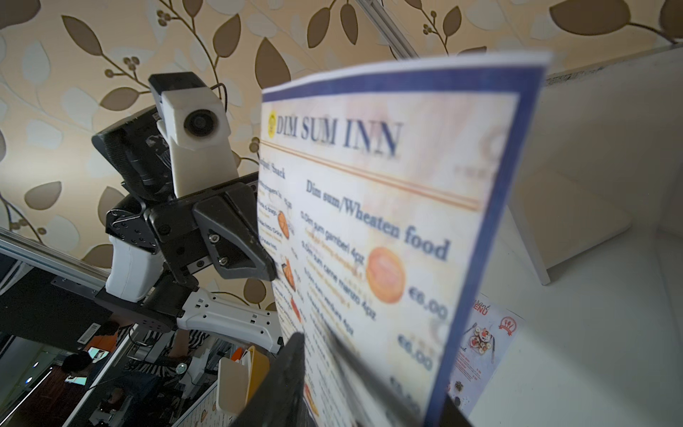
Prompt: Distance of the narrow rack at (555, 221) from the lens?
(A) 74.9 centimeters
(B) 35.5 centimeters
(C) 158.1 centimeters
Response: (B) 35.5 centimeters

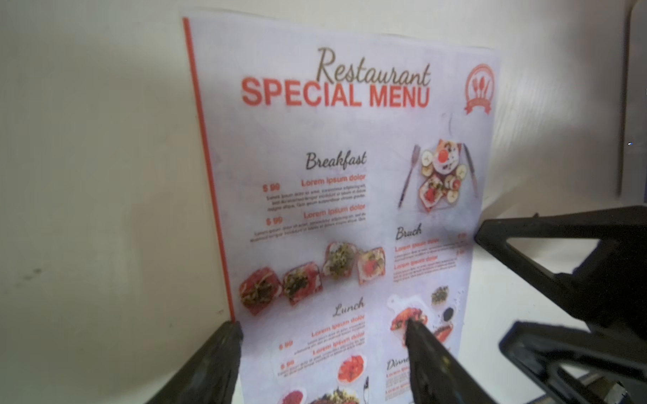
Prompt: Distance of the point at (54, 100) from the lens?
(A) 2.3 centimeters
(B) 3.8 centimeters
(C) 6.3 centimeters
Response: (C) 6.3 centimeters

